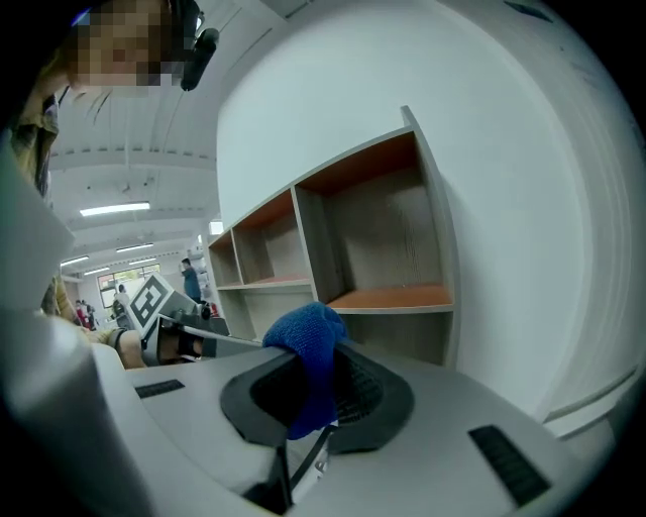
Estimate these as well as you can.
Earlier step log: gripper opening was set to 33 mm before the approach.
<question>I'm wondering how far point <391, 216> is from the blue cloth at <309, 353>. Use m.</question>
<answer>0.338 meters</answer>
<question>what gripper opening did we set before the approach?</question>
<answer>The gripper opening was set to 33 mm.</answer>
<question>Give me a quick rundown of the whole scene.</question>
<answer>Wide fisheye view of a bright white indoor room, with a gripper in the foreground holding a blue cloth. Behind it is an open shelf unit with grey panels and orange-brown surfaces, its visible compartments looking empty. A person with a blurred face is close by at the upper left, and a few more people are in the background under ceiling lights.</answer>
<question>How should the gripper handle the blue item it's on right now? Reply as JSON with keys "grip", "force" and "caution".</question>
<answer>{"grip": "pinch a bunched fold between both jaws", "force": "light to moderate, it's soft and won't break", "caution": "keep loose ends from snagging on the shelf edges"}</answer>
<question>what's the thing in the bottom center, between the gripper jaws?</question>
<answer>a blue cloth</answer>
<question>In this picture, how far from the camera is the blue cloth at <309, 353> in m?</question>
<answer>0.086 meters</answer>
